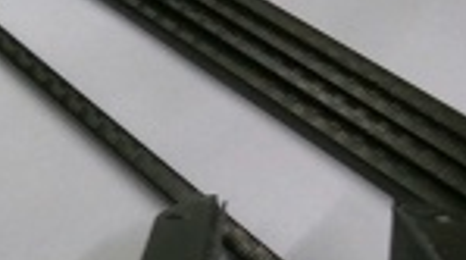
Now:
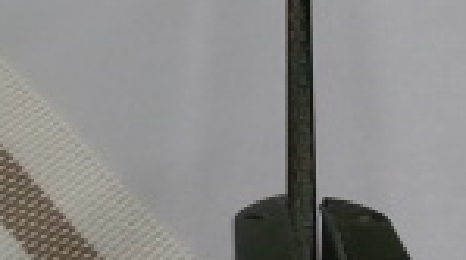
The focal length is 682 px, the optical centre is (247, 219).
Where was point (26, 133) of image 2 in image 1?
out of view
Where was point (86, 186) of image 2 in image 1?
out of view
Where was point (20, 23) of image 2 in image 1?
out of view
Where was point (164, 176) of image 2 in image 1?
out of view
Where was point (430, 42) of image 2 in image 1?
out of view
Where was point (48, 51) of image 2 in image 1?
out of view
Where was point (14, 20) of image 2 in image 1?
out of view
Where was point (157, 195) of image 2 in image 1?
out of view
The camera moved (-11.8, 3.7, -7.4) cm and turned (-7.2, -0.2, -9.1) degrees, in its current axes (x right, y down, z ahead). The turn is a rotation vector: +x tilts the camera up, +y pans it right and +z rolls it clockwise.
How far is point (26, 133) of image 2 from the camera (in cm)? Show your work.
In image 1: out of view, so can't triangulate
Estimated depth ≈ 15.8 cm
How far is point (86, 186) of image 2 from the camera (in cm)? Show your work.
In image 1: out of view, so can't triangulate
Estimated depth ≈ 15.6 cm
